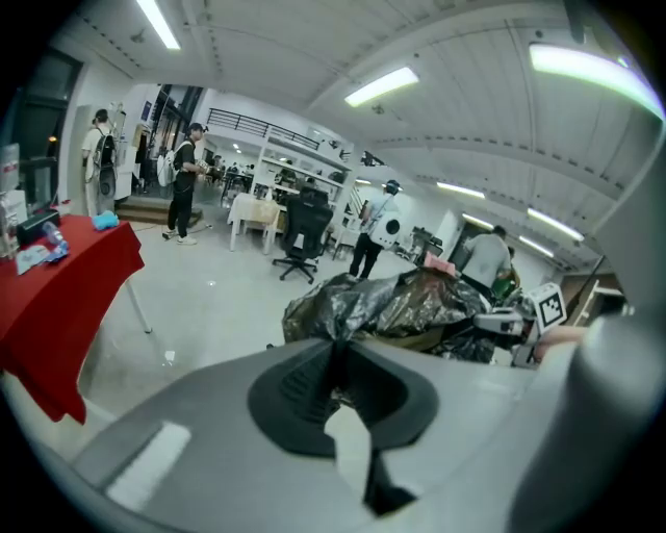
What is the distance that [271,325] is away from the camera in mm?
1243

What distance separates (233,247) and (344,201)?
8.933 feet

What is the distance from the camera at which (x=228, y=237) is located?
7.697 feet

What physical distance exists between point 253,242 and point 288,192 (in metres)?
1.211

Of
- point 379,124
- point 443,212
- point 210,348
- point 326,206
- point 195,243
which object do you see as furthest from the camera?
point 443,212

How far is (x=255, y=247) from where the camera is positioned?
2.404 metres

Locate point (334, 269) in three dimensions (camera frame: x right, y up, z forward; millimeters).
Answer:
(-26, -126, 2765)

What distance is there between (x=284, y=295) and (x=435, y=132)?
11.746 ft

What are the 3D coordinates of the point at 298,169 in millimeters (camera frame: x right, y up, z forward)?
(-720, 1767, 2686)

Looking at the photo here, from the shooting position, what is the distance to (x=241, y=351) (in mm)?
924

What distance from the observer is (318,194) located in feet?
4.849

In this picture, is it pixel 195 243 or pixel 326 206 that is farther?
pixel 195 243

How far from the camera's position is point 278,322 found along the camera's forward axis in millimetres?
1301

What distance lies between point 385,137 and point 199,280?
452.8 centimetres

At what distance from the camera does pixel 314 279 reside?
7.230 feet

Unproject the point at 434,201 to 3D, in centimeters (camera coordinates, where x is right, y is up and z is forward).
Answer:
(373.9, 230.5, 518.1)

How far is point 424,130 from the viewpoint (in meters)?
2.150

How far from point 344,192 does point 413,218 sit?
11.950 feet

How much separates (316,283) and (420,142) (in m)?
3.208

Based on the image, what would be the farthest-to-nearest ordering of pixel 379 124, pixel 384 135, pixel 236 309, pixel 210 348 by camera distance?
pixel 384 135 > pixel 379 124 > pixel 236 309 > pixel 210 348

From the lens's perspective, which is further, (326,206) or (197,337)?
(326,206)

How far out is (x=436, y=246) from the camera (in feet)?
12.529
